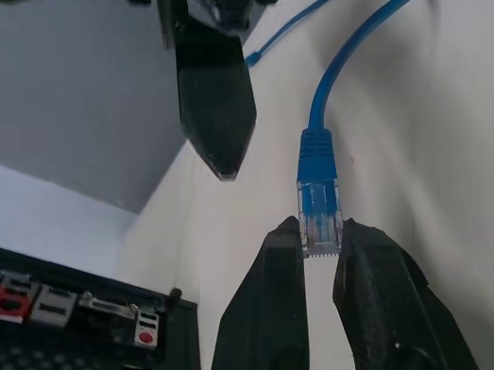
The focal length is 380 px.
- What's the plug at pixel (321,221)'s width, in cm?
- 1.0 centimeters
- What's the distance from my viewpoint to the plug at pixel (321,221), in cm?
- 9.1 centimeters
